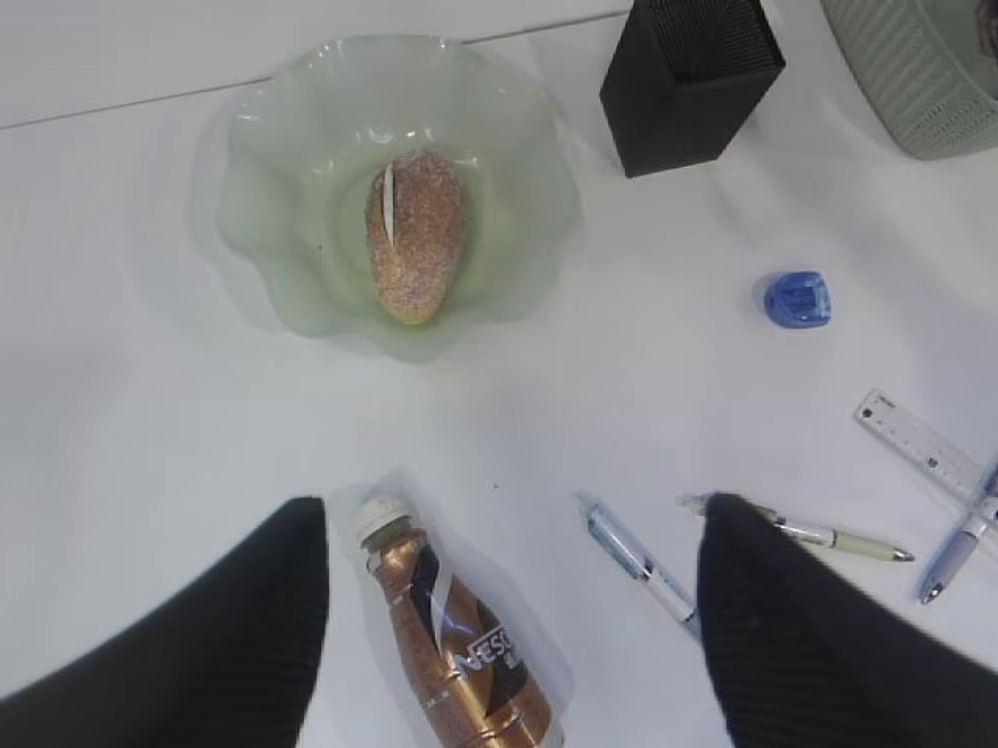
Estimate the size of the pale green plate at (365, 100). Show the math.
Actual size: about 21.0 cm
Opposite edges: (229, 160), (567, 227)
Size in the image = sqrt((567 - 229)^2 + (227 - 160)^2) = 345 px
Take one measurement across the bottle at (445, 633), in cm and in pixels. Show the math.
Actual size: about 5.2 cm
Opposite edges: (402, 660), (489, 608)
Size in the image = sqrt((489 - 402)^2 + (660 - 608)^2) = 101 px
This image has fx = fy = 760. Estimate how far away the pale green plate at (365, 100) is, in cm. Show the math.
Depth = focal length * actual size / size in the image = 760 * 21.0 / 345 = 46.3 cm
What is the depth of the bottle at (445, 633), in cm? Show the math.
Depth = focal length * actual size / size in the image = 760 * 5.2 / 101 = 39.1 cm
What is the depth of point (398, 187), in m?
0.46
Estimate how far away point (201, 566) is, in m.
0.45
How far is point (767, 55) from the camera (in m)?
0.46
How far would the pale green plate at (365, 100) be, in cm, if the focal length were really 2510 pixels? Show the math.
Depth = focal length * actual size / size in the image = 2510 * 21.0 / 345 = 152.8 cm
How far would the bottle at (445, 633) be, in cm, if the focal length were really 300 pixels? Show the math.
Depth = focal length * actual size / size in the image = 300 * 5.2 / 101 = 15.4 cm
